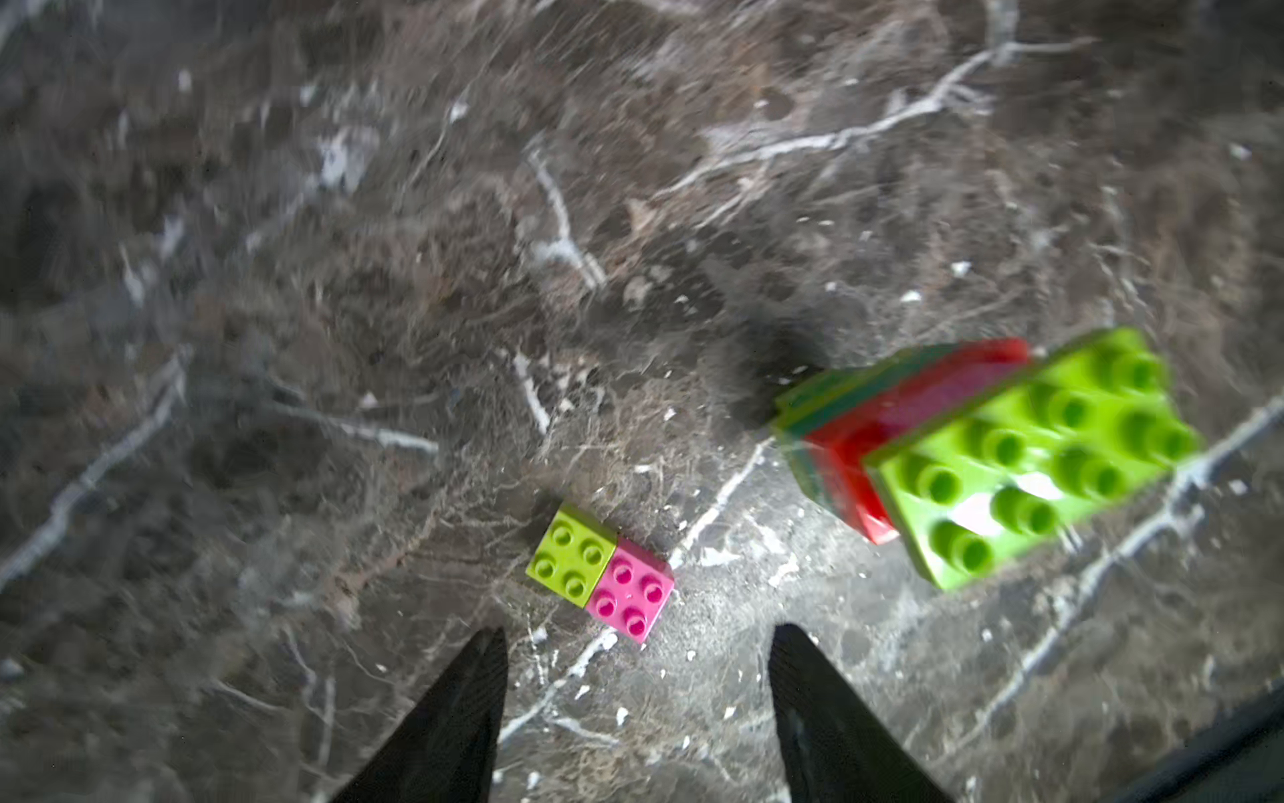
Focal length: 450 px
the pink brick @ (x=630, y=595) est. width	30 millimeters
